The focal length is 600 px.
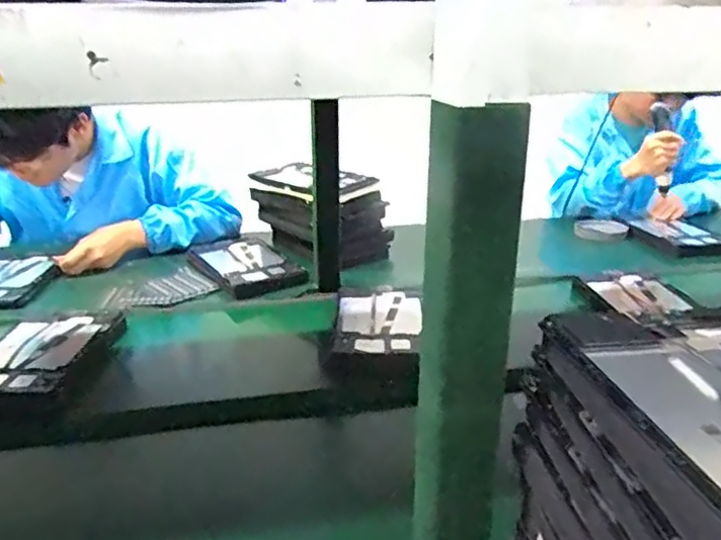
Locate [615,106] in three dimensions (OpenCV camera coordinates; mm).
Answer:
(686, -441, 1616)

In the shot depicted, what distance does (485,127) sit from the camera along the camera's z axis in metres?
0.314

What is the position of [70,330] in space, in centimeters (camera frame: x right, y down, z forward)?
(-47.3, 9.8, 98.6)

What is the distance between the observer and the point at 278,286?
1156 mm

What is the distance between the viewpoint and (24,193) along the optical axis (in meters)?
1.500

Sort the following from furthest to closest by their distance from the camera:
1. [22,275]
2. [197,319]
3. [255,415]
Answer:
[22,275], [197,319], [255,415]

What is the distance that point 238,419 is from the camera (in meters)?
0.799

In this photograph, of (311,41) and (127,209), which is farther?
(127,209)

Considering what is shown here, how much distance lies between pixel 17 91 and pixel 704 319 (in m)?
0.415

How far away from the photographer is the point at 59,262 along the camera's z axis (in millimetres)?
1287

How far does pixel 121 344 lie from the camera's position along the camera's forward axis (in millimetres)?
980

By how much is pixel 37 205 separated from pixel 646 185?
1.615m

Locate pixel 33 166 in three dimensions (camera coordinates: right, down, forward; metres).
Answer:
(-0.702, -0.223, 1.287)

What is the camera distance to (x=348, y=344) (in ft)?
2.913

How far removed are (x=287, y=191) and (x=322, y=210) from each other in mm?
231

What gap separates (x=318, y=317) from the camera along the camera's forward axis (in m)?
1.112

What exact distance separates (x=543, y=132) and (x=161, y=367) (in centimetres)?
126.2

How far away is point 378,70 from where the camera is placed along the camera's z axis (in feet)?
1.088

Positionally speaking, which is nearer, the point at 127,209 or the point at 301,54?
the point at 301,54

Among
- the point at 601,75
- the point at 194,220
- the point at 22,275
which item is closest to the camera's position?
the point at 601,75

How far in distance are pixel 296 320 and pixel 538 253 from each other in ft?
2.808

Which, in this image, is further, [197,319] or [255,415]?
[197,319]

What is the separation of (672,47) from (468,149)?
15.6cm
